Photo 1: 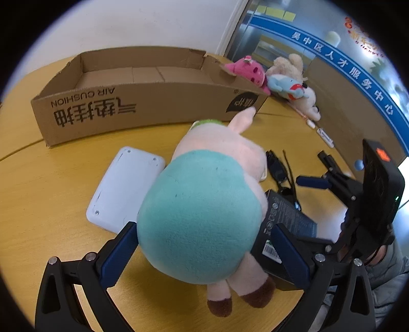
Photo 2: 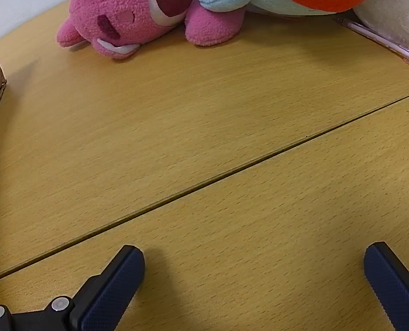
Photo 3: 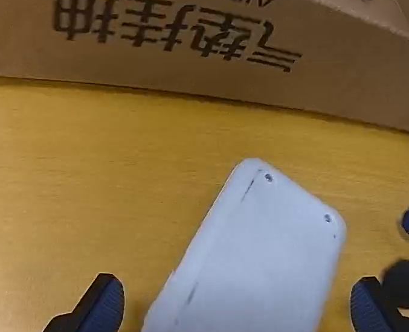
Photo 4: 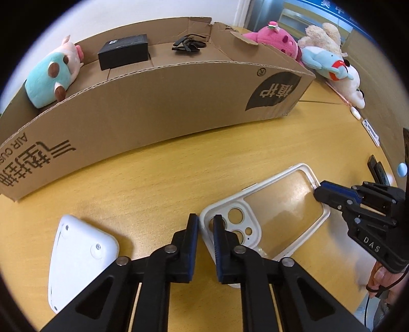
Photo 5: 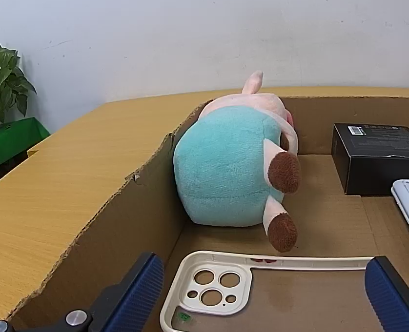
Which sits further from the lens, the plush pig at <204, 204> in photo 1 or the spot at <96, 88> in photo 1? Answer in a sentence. Of the spot at <96, 88> in photo 1 and the plush pig at <204, 204> in photo 1, the more remote from the camera is the spot at <96, 88> in photo 1.
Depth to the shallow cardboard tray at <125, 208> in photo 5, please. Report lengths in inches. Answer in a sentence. The distance from the camera to the shallow cardboard tray at <125, 208> in photo 5 comes out to 7.3 inches.
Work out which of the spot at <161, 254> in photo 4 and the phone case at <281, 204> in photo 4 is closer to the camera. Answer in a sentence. Between the spot at <161, 254> in photo 4 and the phone case at <281, 204> in photo 4, the one more in the foreground is the spot at <161, 254> in photo 4.
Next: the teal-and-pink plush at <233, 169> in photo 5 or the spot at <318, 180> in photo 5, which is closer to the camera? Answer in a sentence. Between the teal-and-pink plush at <233, 169> in photo 5 and the spot at <318, 180> in photo 5, the one closer to the camera is the teal-and-pink plush at <233, 169> in photo 5.
